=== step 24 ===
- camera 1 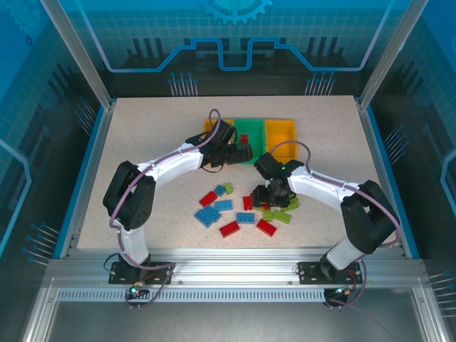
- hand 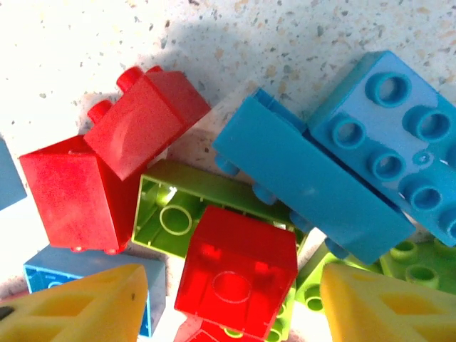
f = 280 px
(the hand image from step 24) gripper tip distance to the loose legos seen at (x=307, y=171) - 43 mm
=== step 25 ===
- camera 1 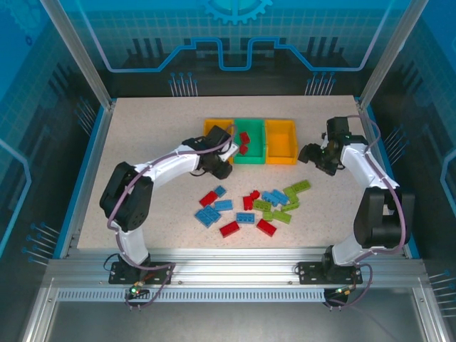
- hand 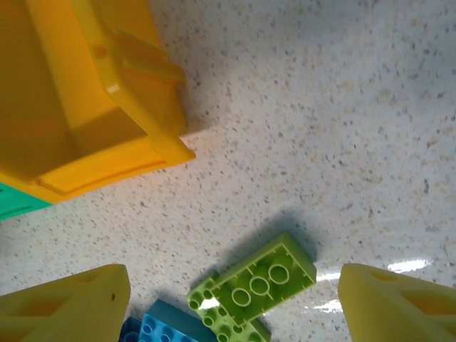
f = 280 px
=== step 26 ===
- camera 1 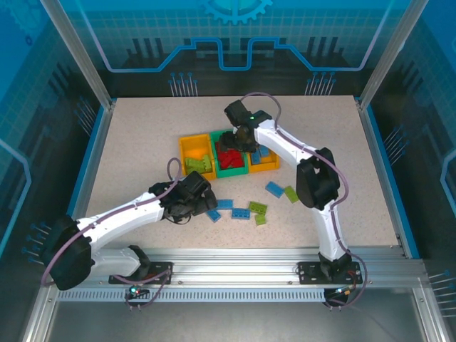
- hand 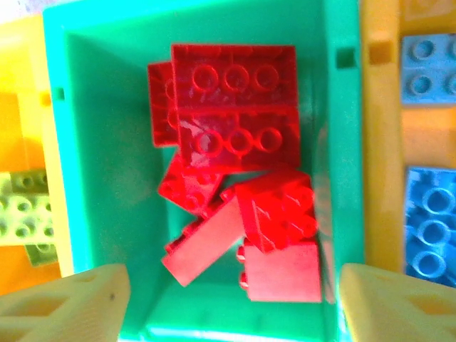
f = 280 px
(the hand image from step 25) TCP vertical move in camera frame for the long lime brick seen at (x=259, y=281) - down
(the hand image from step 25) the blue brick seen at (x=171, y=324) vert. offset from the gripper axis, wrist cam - down: 126 mm
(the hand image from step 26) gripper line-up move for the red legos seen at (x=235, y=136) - right: 2 mm / up: 26 mm
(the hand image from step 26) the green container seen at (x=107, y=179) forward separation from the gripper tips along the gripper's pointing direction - 49 mm
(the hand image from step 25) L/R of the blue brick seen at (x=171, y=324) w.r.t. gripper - left
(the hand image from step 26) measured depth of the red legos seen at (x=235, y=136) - 143 mm
